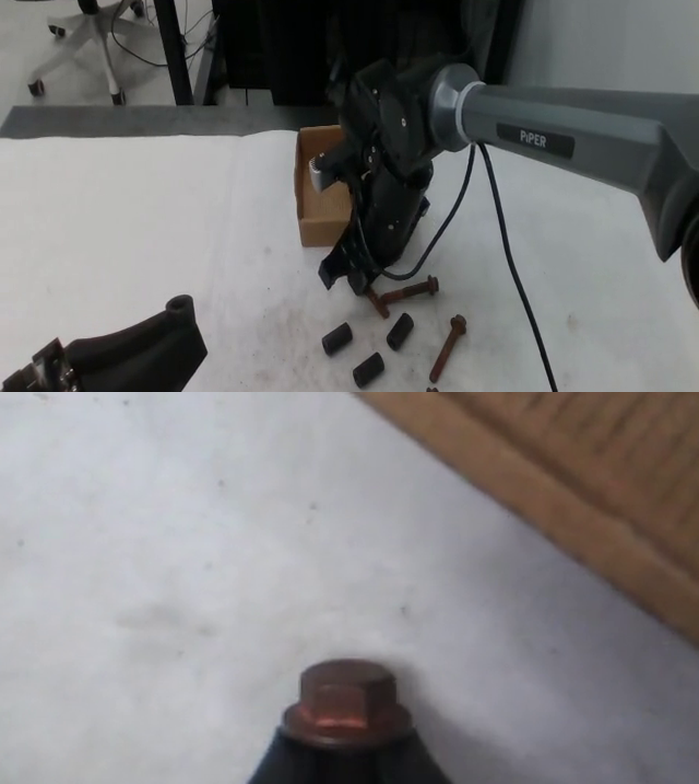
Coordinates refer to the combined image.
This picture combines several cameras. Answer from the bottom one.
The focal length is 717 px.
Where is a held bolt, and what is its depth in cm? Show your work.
Pixel: (346, 702)
Endpoints: (294, 704), (401, 704)
Size in the image = 401 − 294 = 107 px
Actual size ≈ 1.8 cm
Depth = focal length × actual size / size in the image = 717 × 1.8 / 107 = 12.1 cm
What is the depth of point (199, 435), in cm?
12.3
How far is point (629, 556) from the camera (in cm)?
8.6
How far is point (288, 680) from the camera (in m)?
0.127
